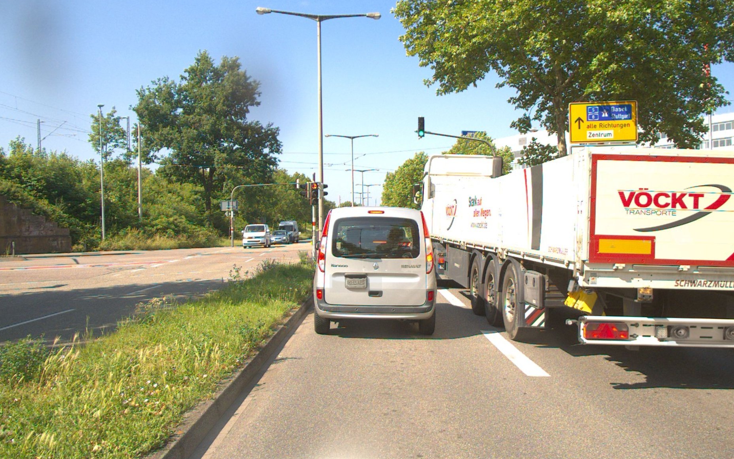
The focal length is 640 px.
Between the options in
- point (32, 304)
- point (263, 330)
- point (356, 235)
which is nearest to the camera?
point (263, 330)

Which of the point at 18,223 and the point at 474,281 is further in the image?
the point at 18,223

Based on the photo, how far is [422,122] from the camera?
27.2m

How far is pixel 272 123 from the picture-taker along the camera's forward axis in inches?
3059

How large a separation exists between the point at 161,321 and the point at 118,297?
7955mm

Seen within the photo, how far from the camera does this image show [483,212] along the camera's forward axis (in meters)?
11.0

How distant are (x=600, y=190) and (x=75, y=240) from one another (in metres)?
46.0

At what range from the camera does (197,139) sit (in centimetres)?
7181

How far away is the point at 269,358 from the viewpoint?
282 inches

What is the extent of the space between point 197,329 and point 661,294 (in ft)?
19.7

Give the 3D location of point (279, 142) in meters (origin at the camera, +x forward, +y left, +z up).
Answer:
(79.10, 10.78, 10.30)

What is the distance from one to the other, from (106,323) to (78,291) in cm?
795

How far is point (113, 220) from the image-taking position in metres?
49.6

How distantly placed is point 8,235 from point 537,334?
4352 centimetres

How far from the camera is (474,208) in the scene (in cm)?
1169

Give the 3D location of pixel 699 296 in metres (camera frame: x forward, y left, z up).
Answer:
(7.69, -4.02, -0.78)

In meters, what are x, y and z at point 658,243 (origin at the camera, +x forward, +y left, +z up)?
(5.85, -2.69, -0.12)

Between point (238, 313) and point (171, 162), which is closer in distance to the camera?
point (238, 313)

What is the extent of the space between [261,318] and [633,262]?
4846mm

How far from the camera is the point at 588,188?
19.3 ft

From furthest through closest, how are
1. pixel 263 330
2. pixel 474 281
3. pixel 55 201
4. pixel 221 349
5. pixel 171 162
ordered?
pixel 171 162, pixel 55 201, pixel 474 281, pixel 263 330, pixel 221 349

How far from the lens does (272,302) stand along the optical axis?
1011 centimetres
